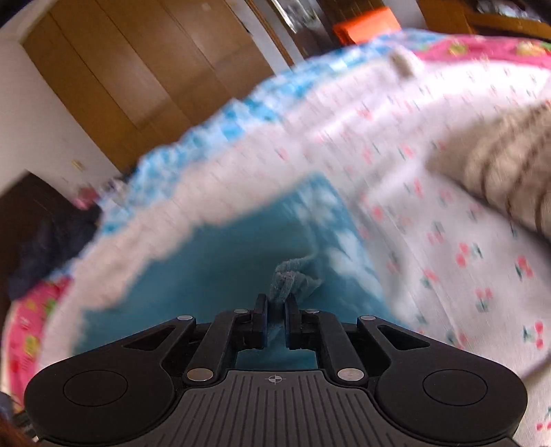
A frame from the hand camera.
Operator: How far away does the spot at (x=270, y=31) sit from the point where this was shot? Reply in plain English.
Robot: Roughly 78.4 inches.
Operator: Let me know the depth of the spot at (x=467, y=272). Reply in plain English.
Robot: It's 5.0 inches away.
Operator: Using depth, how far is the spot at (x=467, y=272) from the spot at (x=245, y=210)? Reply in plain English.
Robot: The distance is about 10.2 inches.
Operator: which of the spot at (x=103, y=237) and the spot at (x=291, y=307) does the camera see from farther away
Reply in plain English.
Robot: The spot at (x=103, y=237) is the farther one.
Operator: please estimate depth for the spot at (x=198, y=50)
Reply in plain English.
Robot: Depth: 62.9 inches.
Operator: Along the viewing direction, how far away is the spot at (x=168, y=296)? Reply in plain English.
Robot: I'd say 10.7 inches.
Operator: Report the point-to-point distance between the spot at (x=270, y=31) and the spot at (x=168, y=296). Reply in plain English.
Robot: Around 109.1 inches, point to point.
